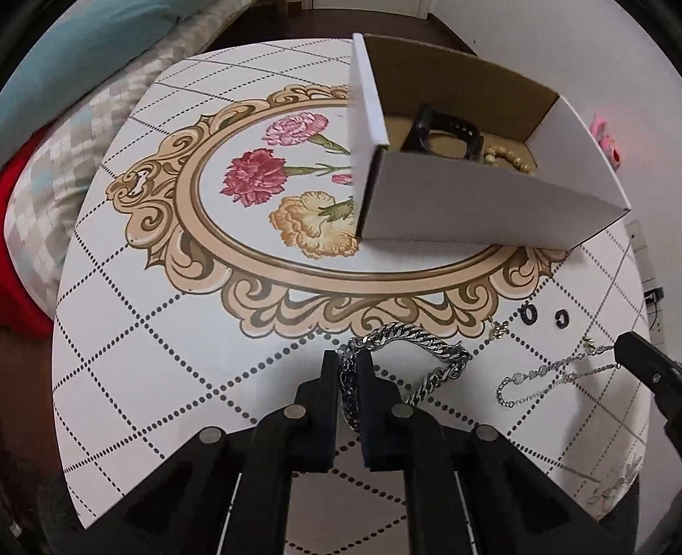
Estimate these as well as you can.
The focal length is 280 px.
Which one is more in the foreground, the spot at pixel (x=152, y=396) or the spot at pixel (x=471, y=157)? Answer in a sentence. From the camera's viewpoint, the closer of the spot at pixel (x=152, y=396) and the spot at pixel (x=471, y=157) is the spot at pixel (x=152, y=396).
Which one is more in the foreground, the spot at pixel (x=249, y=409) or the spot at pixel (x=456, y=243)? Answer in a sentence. From the camera's viewpoint, the closer of the spot at pixel (x=249, y=409) and the spot at pixel (x=456, y=243) is the spot at pixel (x=249, y=409).
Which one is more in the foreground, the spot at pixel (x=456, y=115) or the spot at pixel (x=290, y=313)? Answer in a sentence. From the camera's viewpoint, the closer of the spot at pixel (x=456, y=115) and the spot at pixel (x=290, y=313) is the spot at pixel (x=290, y=313).
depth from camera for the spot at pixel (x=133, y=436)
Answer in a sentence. The spot at pixel (x=133, y=436) sits 10.3 centimeters from the camera.
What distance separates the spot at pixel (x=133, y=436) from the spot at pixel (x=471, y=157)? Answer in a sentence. Going straight from the spot at pixel (x=133, y=436) to the spot at pixel (x=471, y=157) covers 28.3 centimeters.
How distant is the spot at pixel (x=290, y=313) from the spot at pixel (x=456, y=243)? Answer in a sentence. The spot at pixel (x=456, y=243) and the spot at pixel (x=290, y=313) are 10.4 centimeters apart.
